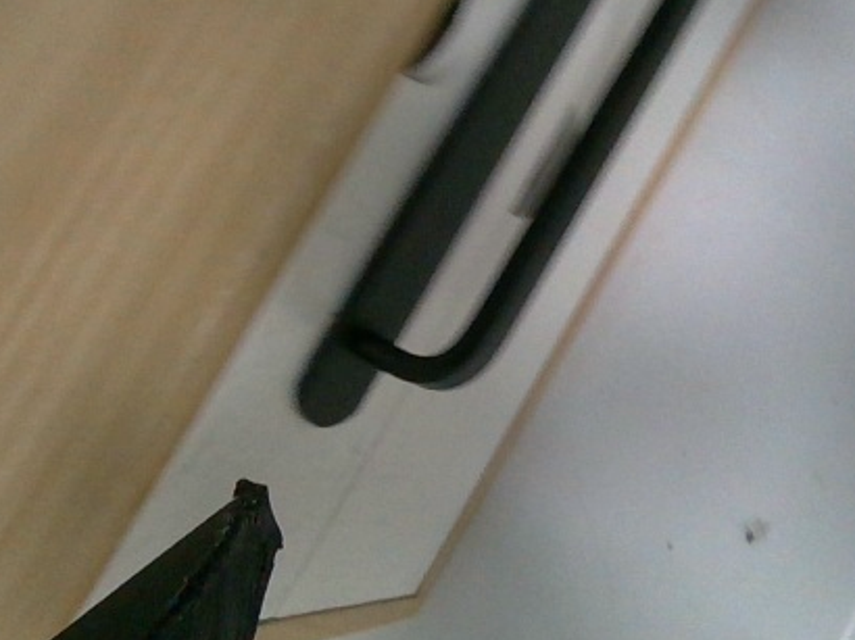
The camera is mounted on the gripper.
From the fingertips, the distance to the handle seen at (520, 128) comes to 12.4 centimeters.
